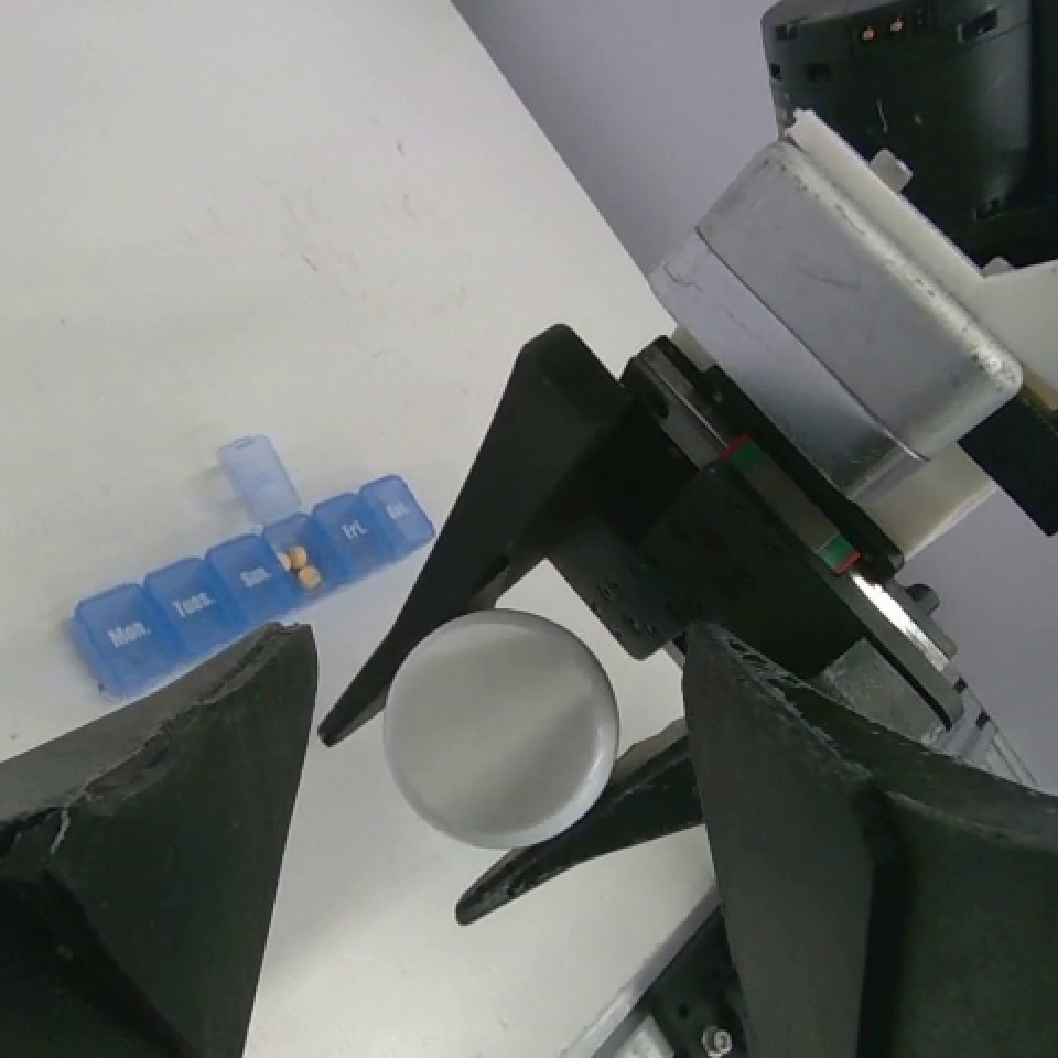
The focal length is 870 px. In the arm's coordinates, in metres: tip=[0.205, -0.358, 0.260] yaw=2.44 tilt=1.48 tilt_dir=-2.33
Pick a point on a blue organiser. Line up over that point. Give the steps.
Blue organiser: at (148, 629)
Where the gripper would land: (434, 685)
Offset right in the image ≈ -0.028 m
Offset up in the image ≈ 0.090 m
Image right, in the arm's axes = (cos(yaw), sin(yaw)) = (cos(2.44), sin(2.44)) = (-0.764, 0.645)
Image up, in the arm's axes = (-sin(yaw), cos(yaw)) = (-0.645, -0.764)
Move = offset right × image right + offset up × image up = -0.028 × (-0.764, 0.645) + 0.090 × (-0.645, -0.764) = (-0.037, -0.087) m
Goal = tip + move = (0.205, -0.358) + (-0.037, -0.087) = (0.168, -0.445) m
Distance to move = √((-0.037)² + (-0.087)²) = 0.095 m
Lined up before moving (within 0.02 m)? 0.095 ≥ 0.02, so no
